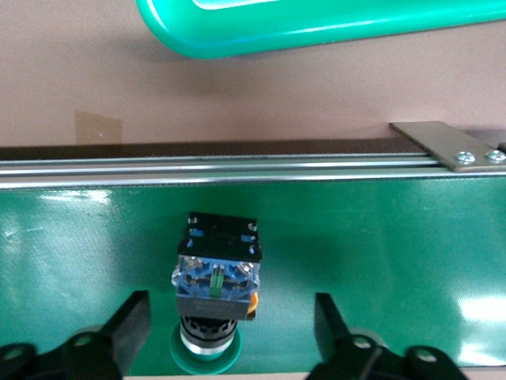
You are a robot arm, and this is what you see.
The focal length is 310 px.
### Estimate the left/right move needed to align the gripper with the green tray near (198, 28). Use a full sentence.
The left-right offset of the green tray near (198, 28) with respect to the end effector is 18 mm left.

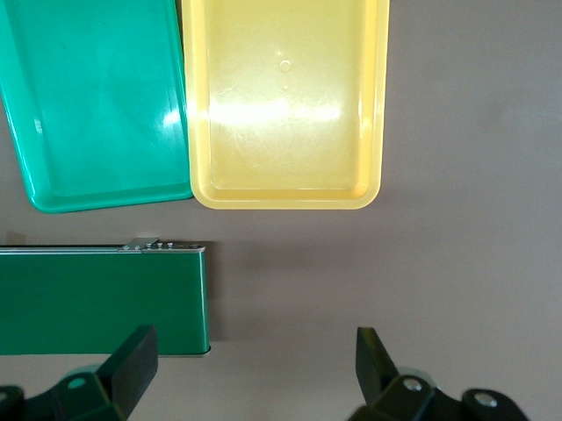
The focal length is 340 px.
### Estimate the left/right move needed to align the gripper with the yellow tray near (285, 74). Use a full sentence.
The left-right offset of the yellow tray near (285, 74) with respect to the end effector is 17 mm right.

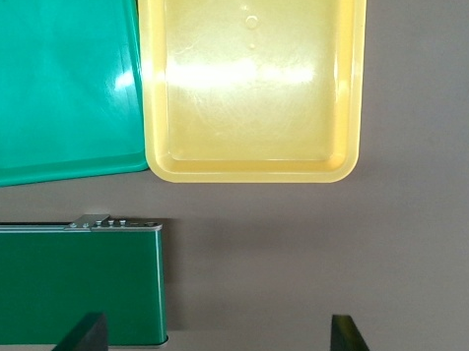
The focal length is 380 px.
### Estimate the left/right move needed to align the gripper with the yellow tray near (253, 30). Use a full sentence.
The left-right offset of the yellow tray near (253, 30) with respect to the end effector is 20 mm right.

